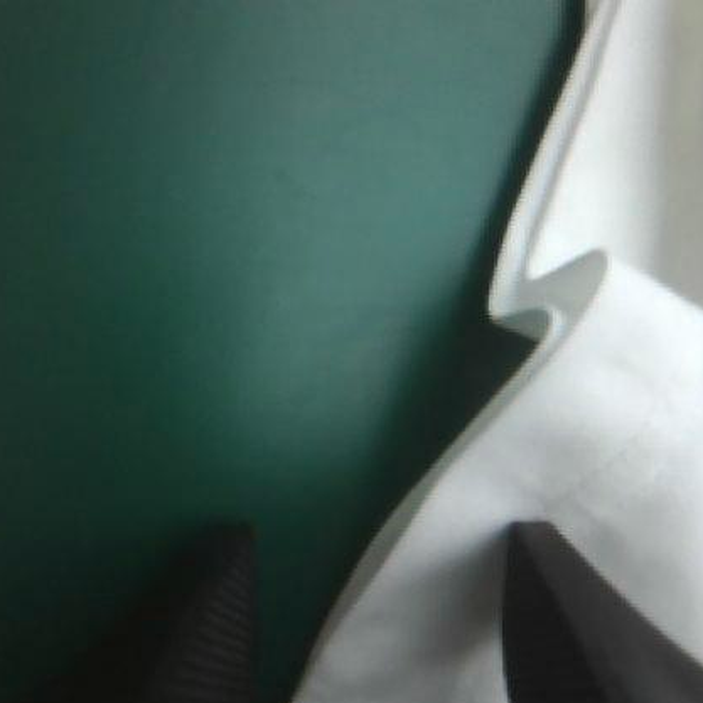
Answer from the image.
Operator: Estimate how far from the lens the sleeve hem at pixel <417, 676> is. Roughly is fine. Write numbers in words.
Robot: Twelve centimetres
